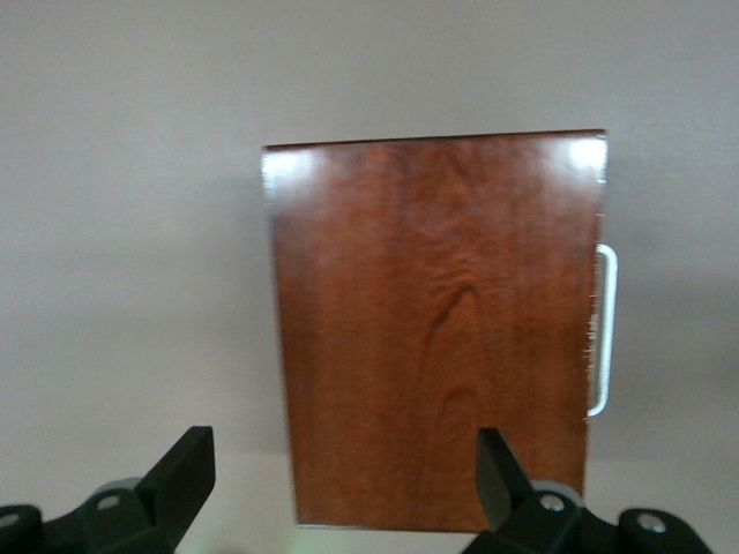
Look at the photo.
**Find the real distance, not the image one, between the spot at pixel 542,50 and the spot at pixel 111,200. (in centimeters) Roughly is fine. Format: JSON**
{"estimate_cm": 57}

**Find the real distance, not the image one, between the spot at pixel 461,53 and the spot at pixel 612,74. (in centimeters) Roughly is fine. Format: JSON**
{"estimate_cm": 17}

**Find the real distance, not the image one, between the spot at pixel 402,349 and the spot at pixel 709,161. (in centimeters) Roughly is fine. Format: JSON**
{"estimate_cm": 44}

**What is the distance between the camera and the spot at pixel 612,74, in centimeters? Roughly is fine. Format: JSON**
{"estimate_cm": 51}

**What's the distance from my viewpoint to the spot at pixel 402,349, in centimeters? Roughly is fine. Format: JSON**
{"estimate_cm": 37}

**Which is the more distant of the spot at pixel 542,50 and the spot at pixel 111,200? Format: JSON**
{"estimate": "spot at pixel 111,200"}

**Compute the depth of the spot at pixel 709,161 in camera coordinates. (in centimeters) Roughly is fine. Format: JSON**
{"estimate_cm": 52}

